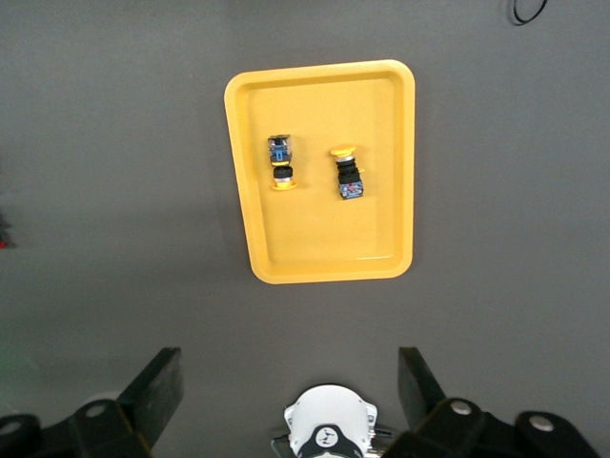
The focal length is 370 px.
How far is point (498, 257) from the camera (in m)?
0.620
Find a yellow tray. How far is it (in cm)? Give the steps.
Pixel: (308, 234)
Edge pixels: (317, 66), (334, 279)
Span in pixels = √((334 − 317)² + (279 − 66)²) = 214 px
Physical span ≈ 33.1 cm
Distance = focal length × physical span ÷ span in pixels = 370 × 33.1 ÷ 214 = 57.2 cm
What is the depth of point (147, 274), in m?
0.667
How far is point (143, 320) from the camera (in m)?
0.705
